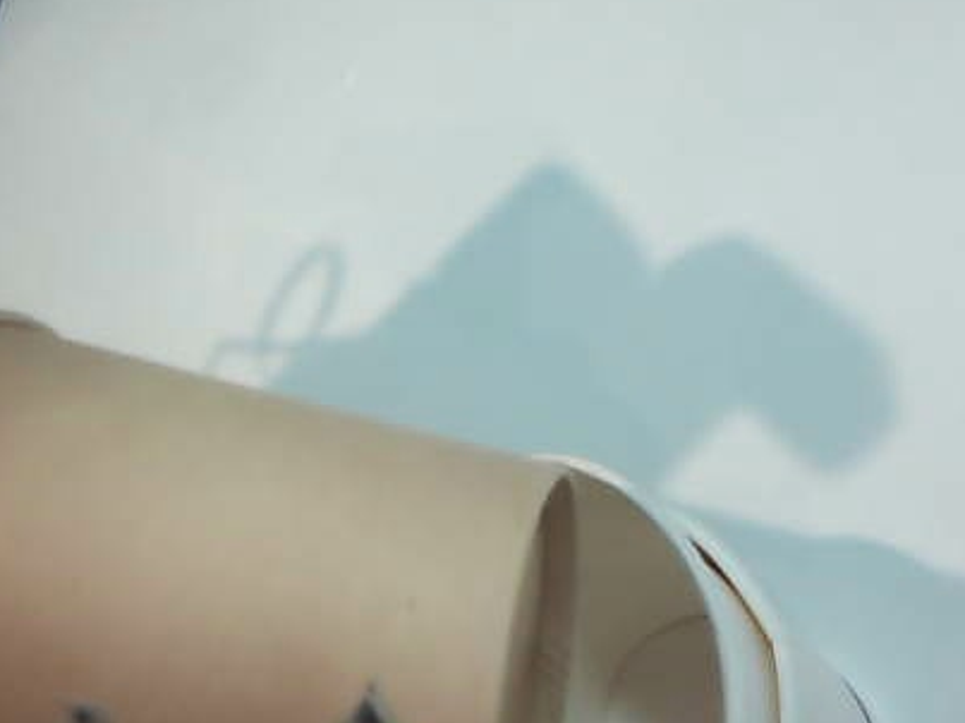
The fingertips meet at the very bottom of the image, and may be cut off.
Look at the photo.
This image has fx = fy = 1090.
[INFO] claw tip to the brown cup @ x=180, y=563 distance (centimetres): 3.7
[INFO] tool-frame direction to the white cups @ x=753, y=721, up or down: down
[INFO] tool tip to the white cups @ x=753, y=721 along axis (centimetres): 4.4
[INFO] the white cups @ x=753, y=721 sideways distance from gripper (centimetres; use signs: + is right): +7.0
